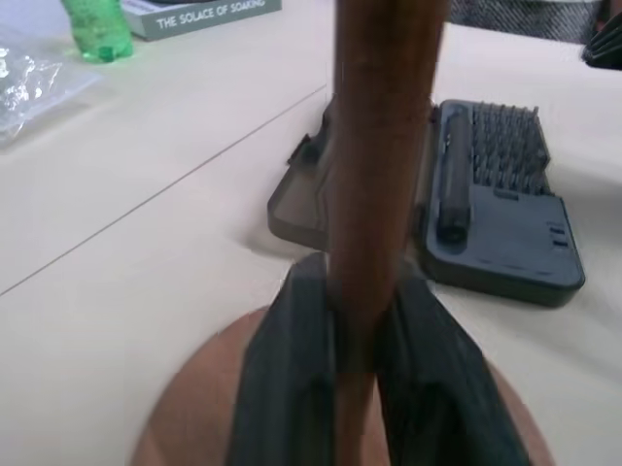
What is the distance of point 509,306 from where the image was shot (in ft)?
0.63

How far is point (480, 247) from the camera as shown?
202mm

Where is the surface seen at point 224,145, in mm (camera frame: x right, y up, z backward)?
(-70, 72, -310)

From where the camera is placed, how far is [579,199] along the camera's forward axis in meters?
0.25

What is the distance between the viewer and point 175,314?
19.0 centimetres

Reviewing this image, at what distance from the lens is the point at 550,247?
0.20 meters

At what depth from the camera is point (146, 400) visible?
157 millimetres

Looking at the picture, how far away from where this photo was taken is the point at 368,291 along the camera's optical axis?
68 mm

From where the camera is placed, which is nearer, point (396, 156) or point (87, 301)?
point (396, 156)

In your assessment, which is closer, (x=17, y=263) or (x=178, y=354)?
(x=178, y=354)

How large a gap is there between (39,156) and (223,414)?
0.893ft

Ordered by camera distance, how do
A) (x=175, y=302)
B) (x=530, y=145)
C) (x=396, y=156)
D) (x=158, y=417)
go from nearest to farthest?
(x=396, y=156) < (x=158, y=417) < (x=175, y=302) < (x=530, y=145)

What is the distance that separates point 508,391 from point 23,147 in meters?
0.38

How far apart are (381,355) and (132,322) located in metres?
0.15

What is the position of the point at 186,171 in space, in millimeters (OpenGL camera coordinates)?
(-92, 46, -284)

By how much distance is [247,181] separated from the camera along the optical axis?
274 millimetres

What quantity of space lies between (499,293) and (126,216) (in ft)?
0.73

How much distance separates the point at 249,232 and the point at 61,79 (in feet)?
0.82

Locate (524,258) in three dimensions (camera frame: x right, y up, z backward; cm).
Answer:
(10.9, -1.3, -19.6)

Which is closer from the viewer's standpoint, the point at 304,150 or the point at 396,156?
the point at 396,156

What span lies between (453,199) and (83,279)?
21.0 centimetres

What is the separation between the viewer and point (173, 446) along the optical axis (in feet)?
0.45

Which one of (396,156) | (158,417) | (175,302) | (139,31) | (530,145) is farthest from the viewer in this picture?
(139,31)
